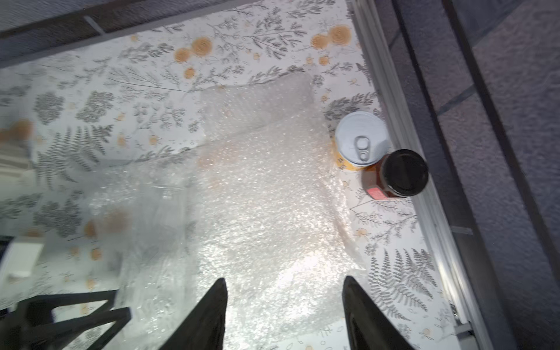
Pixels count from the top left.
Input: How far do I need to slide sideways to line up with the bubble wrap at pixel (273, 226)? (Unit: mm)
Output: 16mm to the left
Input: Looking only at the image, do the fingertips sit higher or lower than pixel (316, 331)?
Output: higher
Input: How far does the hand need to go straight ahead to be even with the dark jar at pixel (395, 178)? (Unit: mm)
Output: about 158mm
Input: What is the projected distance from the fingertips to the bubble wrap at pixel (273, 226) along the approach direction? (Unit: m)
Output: about 0.174m
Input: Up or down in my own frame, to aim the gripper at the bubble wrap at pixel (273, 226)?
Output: down
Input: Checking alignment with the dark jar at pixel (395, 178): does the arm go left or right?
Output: right
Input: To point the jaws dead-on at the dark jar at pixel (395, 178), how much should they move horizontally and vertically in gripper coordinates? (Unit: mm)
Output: 140mm to the right / 23mm down
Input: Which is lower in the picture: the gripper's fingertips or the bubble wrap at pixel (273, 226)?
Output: the gripper's fingertips
